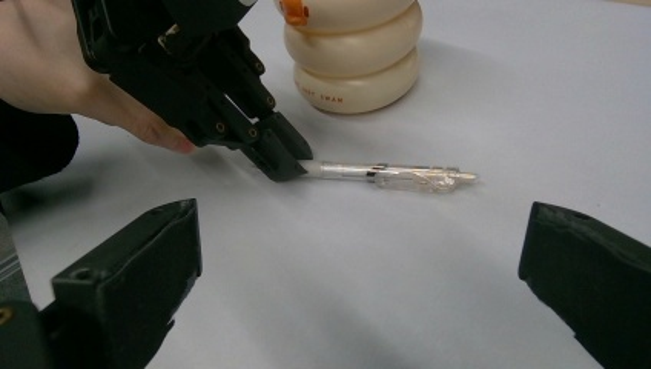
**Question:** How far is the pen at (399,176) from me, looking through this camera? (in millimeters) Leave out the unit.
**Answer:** 206

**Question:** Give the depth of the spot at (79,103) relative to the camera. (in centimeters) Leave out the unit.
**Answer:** 16.4

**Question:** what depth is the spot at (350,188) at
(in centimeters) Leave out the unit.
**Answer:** 21.3

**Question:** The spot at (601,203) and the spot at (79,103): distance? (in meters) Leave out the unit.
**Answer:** 0.273

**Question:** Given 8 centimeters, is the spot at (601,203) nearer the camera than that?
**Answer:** Nope

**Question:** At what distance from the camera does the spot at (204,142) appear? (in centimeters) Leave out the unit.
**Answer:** 17.4

